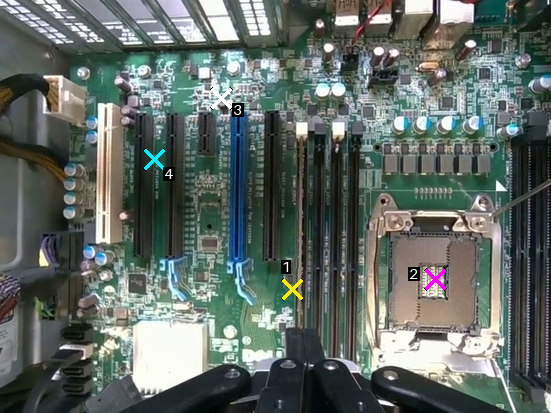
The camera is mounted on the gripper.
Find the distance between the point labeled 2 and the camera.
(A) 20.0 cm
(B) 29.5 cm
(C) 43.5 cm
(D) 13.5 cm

(A) 20.0 cm

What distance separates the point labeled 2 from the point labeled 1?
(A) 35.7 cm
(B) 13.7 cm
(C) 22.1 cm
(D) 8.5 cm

(D) 8.5 cm

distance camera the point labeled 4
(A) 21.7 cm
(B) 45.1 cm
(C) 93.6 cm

(A) 21.7 cm

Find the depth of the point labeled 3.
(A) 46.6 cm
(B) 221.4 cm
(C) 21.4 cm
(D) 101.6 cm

(C) 21.4 cm

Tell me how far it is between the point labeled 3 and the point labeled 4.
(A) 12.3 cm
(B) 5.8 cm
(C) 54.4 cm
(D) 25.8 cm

(B) 5.8 cm

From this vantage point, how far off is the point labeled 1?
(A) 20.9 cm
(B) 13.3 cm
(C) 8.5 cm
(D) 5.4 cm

(A) 20.9 cm

